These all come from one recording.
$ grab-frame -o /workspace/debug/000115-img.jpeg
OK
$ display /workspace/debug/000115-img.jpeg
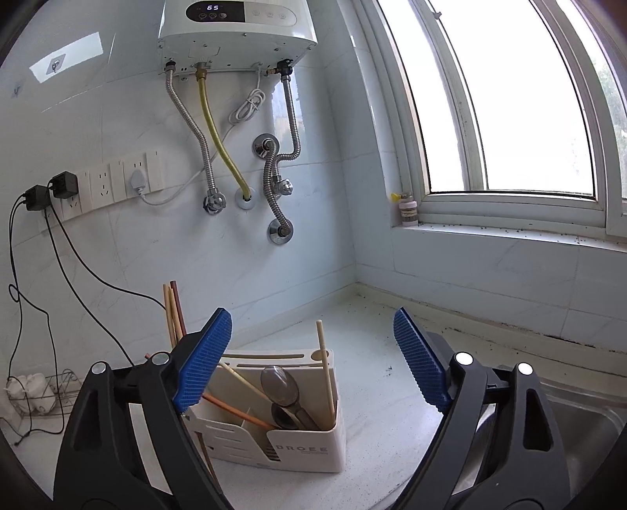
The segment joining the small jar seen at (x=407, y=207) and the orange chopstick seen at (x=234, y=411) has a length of 527 mm.
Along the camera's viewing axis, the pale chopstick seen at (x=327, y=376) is 207 mm out.
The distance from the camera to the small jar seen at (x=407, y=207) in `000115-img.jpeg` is 535 mm.
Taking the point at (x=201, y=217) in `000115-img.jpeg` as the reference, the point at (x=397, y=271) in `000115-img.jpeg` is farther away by 104 mm.
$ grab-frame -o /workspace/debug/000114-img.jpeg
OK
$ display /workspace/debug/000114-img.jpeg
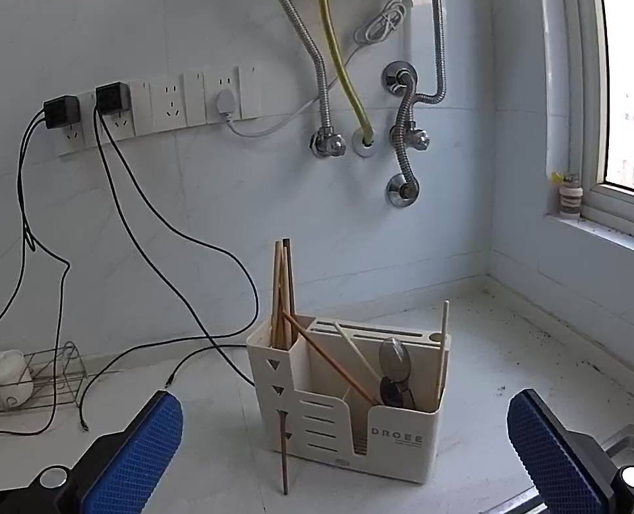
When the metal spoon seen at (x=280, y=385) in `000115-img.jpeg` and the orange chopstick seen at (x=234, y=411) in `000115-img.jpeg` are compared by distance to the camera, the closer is the orange chopstick.
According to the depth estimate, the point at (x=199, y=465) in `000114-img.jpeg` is 464 mm from the camera.
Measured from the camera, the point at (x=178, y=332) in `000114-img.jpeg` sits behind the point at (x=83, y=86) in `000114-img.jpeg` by 180 mm.
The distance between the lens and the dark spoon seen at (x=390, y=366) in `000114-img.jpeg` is 396 mm.
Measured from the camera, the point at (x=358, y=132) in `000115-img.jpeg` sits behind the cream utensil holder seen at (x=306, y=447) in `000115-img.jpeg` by 372 mm.
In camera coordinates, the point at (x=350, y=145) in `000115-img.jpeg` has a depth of 599 mm.
